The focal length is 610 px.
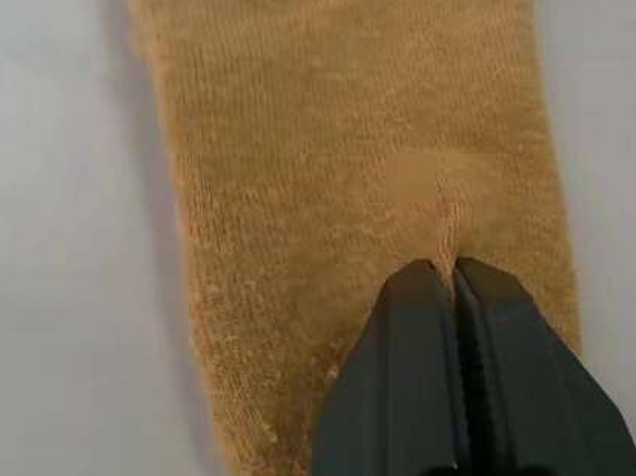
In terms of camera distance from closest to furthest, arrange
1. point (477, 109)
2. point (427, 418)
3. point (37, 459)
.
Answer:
point (427, 418)
point (37, 459)
point (477, 109)

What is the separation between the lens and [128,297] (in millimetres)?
98

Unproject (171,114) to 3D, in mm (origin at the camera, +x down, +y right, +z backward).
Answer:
(-21, -25, -106)

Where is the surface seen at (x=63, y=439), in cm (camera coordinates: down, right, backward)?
(2.9, -3.6, -9.1)

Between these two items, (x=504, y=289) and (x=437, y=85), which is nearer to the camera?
(x=504, y=289)

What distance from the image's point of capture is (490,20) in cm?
12.3

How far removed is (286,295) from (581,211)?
2.41 inches

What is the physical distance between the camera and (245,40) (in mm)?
112

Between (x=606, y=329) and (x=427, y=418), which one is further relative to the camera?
(x=606, y=329)

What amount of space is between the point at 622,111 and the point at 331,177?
0.232 feet

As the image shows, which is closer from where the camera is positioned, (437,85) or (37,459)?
(37,459)

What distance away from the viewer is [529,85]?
11.8 cm

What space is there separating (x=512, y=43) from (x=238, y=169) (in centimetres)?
6.3

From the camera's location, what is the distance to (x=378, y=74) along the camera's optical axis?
116 mm

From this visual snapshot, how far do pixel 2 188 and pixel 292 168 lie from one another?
0.05m

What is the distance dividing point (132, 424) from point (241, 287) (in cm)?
2.5

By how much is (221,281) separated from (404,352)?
0.117 ft

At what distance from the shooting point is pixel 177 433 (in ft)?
0.30

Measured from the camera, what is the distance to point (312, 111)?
110mm

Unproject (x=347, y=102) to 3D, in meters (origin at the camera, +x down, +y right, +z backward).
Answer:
(-0.025, 0.006, -0.113)

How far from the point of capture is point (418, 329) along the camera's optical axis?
7.3 cm

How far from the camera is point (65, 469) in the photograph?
90 mm

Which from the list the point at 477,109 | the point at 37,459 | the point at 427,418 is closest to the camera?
the point at 427,418
